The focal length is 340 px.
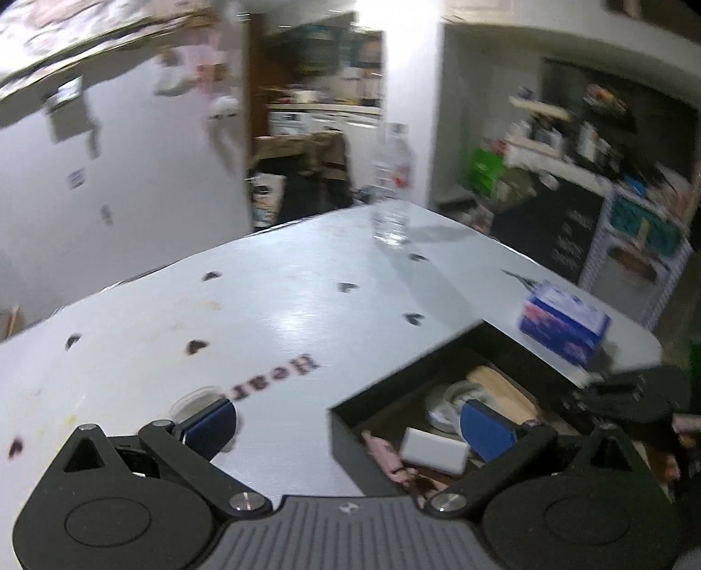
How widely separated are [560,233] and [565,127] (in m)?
0.534

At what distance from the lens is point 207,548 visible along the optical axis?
4.1 cm

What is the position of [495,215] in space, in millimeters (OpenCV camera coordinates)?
(789, -394, 1728)

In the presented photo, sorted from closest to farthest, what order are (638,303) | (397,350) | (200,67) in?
(397,350) < (200,67) < (638,303)

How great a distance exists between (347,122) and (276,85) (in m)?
1.380

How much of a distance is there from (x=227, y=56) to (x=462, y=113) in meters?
1.360

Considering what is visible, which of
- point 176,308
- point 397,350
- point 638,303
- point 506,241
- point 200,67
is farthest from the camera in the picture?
point 506,241

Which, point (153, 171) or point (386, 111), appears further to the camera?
point (386, 111)

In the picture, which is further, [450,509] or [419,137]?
[419,137]

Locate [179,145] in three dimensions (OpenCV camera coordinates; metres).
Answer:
(-0.612, -0.522, 1.063)

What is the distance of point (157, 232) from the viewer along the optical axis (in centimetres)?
113.9

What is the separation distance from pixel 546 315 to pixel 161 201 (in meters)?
1.242

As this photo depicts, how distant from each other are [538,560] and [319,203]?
1.428 meters

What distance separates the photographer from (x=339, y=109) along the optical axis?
2275 mm

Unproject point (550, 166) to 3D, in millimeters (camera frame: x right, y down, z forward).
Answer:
(945, -588, 1363)

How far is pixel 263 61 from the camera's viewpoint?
282.5 centimetres

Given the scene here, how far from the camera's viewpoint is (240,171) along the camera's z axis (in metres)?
1.266

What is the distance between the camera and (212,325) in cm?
42.4

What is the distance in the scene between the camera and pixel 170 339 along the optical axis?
15.61 inches

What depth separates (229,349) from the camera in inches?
15.26

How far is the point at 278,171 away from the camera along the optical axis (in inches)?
50.69

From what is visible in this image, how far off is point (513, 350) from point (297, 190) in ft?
3.861

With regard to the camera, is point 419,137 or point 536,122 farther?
point 419,137
